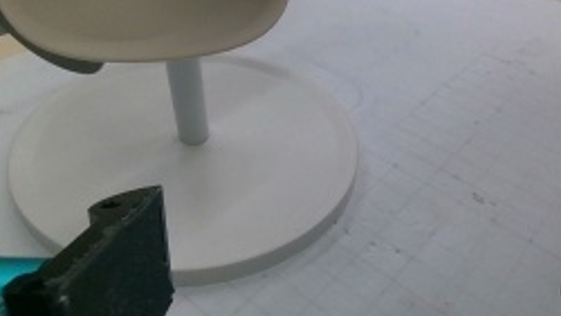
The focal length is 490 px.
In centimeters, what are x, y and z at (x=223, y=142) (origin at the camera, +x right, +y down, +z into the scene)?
(-3.5, -1.0, 31.1)

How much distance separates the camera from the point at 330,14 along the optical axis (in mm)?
483

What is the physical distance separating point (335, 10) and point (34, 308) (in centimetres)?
46.8

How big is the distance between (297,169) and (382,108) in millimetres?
107

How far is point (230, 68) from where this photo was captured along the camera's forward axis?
378 millimetres

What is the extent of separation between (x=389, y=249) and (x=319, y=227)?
0.133 feet

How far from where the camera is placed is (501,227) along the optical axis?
0.279 m

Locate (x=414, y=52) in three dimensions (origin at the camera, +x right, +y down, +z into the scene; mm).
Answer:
(121, -95, 436)

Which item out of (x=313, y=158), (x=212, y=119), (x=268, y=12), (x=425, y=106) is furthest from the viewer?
(x=425, y=106)

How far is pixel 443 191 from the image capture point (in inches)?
11.82

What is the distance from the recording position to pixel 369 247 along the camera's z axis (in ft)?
0.868

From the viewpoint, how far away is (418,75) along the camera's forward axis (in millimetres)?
407

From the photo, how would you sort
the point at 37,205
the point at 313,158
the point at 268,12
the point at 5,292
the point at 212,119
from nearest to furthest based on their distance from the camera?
the point at 5,292 < the point at 268,12 < the point at 37,205 < the point at 313,158 < the point at 212,119

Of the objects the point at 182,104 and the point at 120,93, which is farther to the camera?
the point at 120,93

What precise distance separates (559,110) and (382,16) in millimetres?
194

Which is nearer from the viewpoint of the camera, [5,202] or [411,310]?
[411,310]

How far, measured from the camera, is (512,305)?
0.238 meters

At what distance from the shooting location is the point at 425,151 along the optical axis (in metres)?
0.330

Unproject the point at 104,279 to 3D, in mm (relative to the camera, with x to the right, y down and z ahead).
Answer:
(-26, 18, 75)

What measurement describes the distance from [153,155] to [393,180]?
149 millimetres

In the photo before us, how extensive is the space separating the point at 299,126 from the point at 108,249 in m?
0.257

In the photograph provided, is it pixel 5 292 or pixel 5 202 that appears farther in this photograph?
pixel 5 202

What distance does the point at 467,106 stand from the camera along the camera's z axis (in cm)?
37.5
